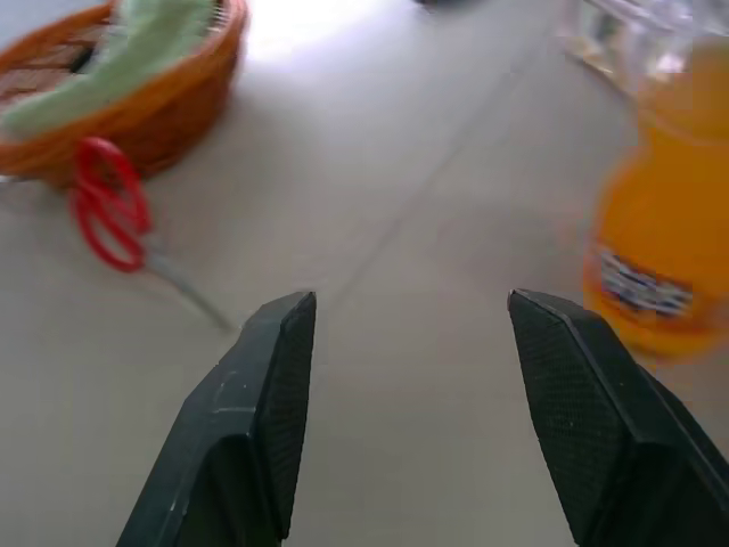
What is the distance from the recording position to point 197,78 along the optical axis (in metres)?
0.336

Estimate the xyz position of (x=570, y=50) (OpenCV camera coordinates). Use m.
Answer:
(0.150, -0.165, 0.325)

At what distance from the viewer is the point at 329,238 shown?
10.60 inches

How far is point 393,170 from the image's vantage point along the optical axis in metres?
0.292

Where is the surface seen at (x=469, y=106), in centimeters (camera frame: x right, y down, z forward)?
(7.3, -11.8, 31.3)

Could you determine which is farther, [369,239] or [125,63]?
[125,63]

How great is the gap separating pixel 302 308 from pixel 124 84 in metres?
0.341

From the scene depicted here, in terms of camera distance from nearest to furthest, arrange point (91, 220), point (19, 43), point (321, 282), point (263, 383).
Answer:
point (263, 383) < point (321, 282) < point (91, 220) < point (19, 43)

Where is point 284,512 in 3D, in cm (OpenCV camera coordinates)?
(-1.3, 3.7, 6.9)

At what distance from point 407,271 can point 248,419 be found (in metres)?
0.187

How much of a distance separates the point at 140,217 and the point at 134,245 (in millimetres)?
30

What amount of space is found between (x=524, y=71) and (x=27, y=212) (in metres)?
0.396

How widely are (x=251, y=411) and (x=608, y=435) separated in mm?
49

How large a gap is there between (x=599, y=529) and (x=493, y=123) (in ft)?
0.900

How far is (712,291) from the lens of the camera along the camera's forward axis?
0.145m

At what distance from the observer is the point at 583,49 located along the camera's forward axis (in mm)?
316

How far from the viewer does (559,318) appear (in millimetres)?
78

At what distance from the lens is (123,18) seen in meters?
0.358

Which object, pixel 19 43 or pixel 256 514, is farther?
pixel 19 43

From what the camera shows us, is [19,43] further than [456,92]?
Yes

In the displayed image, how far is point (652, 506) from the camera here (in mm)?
60

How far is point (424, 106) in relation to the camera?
325 millimetres

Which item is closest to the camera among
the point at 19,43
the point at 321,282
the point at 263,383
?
the point at 263,383
